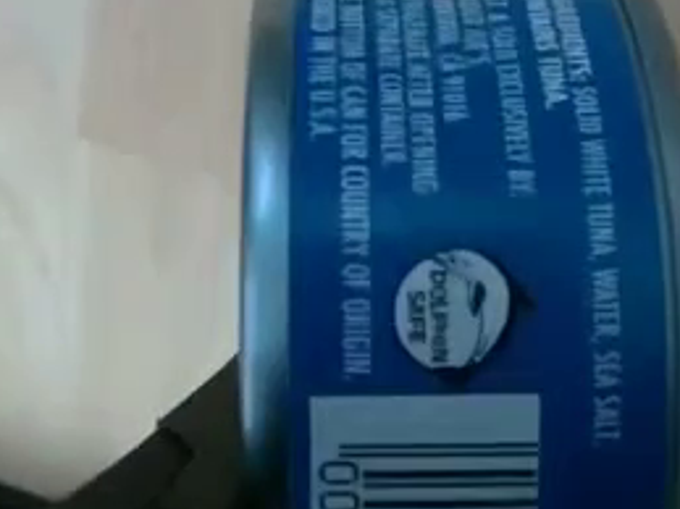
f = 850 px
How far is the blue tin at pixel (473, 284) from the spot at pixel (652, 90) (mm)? 24
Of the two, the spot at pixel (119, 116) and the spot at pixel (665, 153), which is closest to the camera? spot at pixel (665, 153)
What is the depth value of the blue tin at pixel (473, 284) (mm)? 66
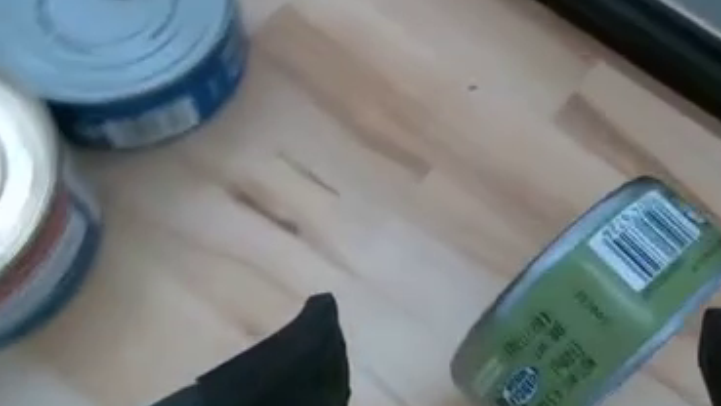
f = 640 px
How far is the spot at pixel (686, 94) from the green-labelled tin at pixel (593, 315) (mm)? 163
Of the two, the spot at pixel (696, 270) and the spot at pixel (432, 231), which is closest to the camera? spot at pixel (696, 270)
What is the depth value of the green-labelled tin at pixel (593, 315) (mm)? 136
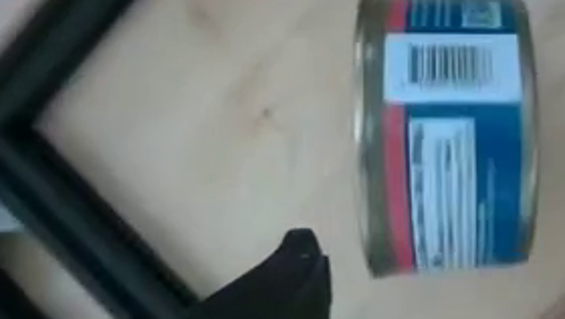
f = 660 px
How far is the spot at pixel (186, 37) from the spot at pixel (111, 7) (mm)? 29
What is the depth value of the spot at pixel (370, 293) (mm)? 255
